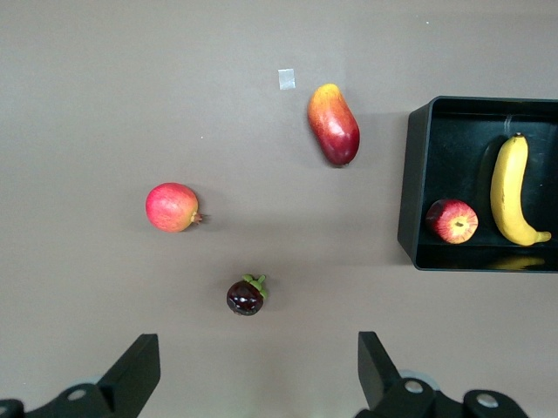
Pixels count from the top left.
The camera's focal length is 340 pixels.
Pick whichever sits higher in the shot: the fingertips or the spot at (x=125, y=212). The spot at (x=125, y=212).
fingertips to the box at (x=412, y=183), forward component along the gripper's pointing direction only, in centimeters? About 34.5 centimeters.
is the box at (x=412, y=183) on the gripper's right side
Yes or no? Yes.
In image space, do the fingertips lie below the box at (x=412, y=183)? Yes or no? Yes.
